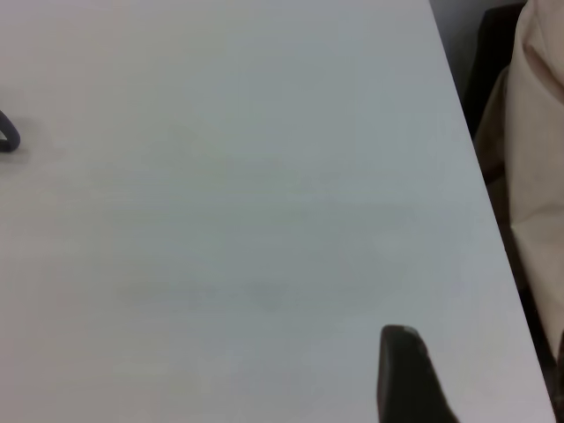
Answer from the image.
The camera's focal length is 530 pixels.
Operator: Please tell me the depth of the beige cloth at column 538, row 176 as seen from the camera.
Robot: about 62.9 cm
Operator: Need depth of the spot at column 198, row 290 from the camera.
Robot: about 49.8 cm
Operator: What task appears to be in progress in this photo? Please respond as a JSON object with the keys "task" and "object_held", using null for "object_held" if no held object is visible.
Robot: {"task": "unclear; the gripper is over a mostly empty surface", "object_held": null}
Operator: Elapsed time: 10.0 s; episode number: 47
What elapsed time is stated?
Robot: 10.0 s
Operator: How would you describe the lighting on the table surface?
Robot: The surface is lit fairly softly, with faint, diffuse reflections and no harsh shadows across it.
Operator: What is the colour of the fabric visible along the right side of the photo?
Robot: The fabric is beige.
